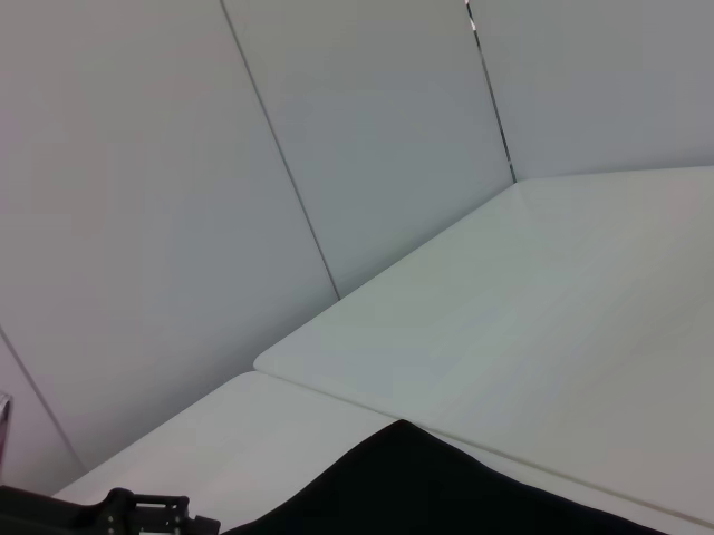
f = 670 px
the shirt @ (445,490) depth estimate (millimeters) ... 486
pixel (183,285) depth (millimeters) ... 819
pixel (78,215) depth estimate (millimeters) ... 742
